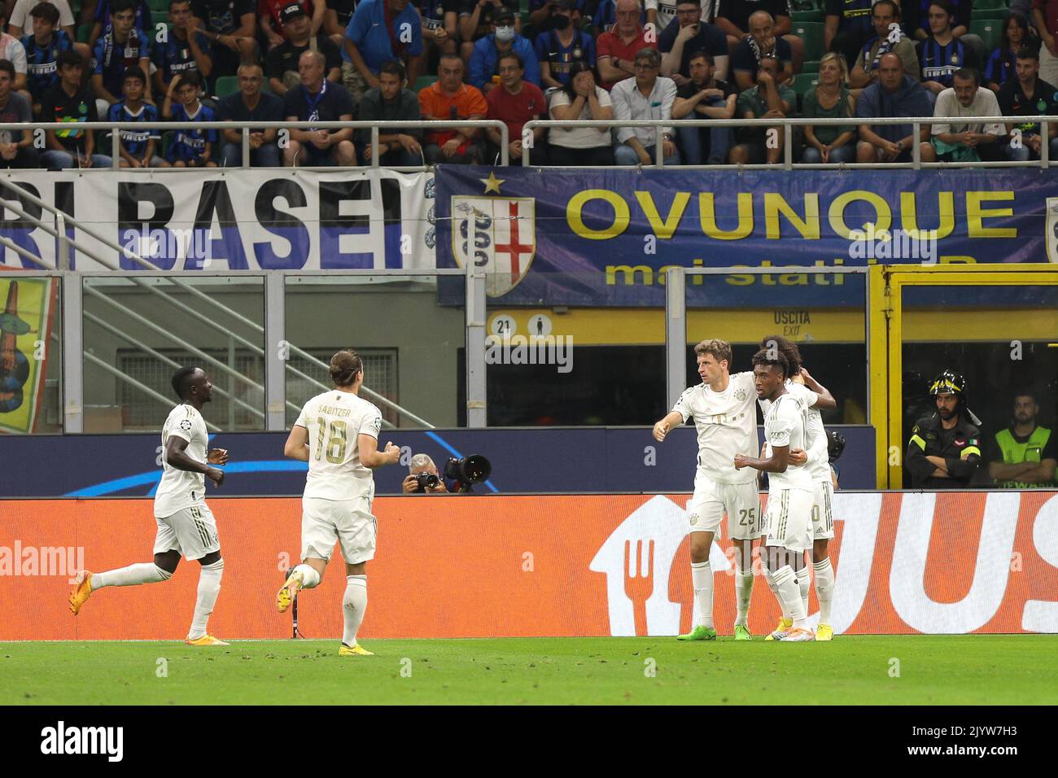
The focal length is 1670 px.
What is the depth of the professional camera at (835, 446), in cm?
1432.8
